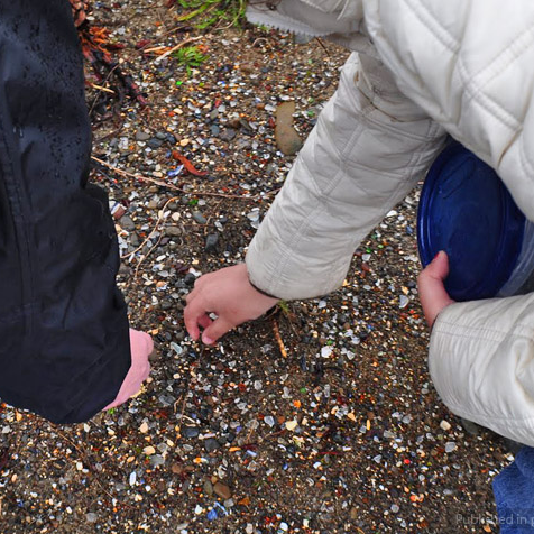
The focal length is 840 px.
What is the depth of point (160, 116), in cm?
106.0
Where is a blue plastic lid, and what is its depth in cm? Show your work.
Location: (469, 224)
Edge pixels: (450, 145), (487, 297)
Size in pixels = sqrt((487 - 450)^2 + (297 - 145)^2) = 156 px
Real size ≈ 13.2 cm
Depth = focal length * real size / size in pixels = 840 * 13.2 / 156 = 71.1 cm
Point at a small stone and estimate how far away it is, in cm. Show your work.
Location: (286, 130)
Edge pixels: (283, 102), (289, 155)
Size in pixels = sqrt((289 - 283)^2 + (155 - 102)^2) = 53 px
Real size ≈ 6.6 cm
Depth = focal length * real size / size in pixels = 840 * 6.6 / 53 = 104.6 cm
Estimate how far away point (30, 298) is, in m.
0.543
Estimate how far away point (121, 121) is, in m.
1.055
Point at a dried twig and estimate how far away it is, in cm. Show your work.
Location: (172, 185)
Edge pixels: (93, 160), (275, 192)
Size in pixels = sqrt((275 - 93)^2 + (192 - 160)^2) = 185 px
Real size ≈ 22.0 cm
Depth = focal length * real size / size in pixels = 840 * 22.0 / 185 = 99.9 cm
